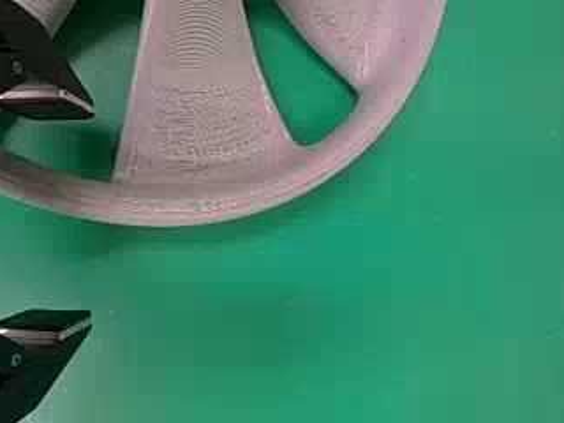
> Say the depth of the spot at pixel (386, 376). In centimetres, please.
28.6 cm
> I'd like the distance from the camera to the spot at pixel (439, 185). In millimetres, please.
285 mm
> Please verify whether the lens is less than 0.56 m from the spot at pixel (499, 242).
yes
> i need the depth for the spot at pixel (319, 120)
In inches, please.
10.3 in
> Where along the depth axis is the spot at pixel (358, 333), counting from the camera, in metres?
0.274 m
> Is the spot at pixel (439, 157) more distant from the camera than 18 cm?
yes
